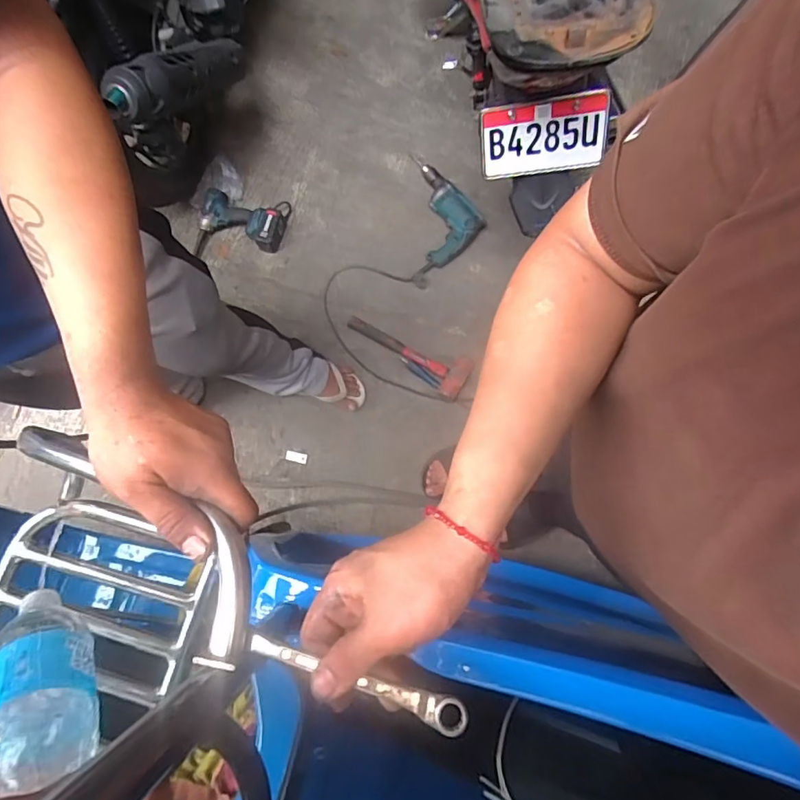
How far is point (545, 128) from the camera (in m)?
1.025
